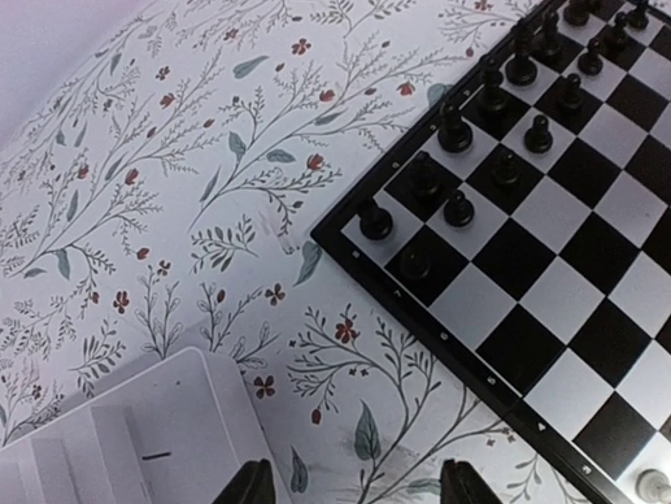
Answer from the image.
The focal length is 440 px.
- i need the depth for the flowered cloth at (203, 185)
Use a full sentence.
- The flowered cloth at (203, 185) lies at roughly 30.6 cm from the camera.
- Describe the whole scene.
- A black and white chessboard lies on a white surface patterned with leafy stems and red flowers, with black chess pieces along its upper left side and part of a white piece at the lower right. A white tray with ridges or dividers is at the lower left. Two dark gripper fingertips show at the bottom edge.
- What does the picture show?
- A chessboard with black pieces lined up along one side sits on a floral-patterned surface, near a white tray.
